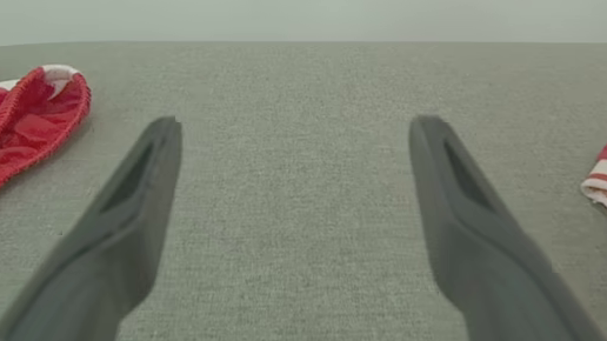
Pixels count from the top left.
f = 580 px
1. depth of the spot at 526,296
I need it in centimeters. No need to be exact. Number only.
7
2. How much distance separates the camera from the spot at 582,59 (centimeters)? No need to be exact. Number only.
45
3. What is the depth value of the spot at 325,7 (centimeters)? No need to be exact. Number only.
63
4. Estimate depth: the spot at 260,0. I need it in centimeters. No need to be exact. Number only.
62
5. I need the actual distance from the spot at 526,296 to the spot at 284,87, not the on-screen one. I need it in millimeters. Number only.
326
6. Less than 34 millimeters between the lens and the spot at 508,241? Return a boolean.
False
